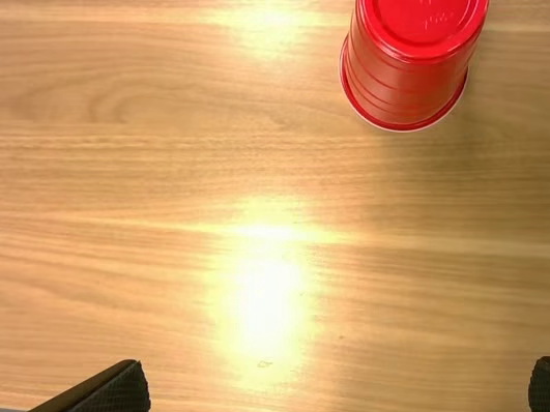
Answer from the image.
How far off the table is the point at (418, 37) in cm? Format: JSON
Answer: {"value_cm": 11.0}
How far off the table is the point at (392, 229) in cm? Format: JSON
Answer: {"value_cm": 0.0}
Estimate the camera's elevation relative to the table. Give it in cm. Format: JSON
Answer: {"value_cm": 32.0}
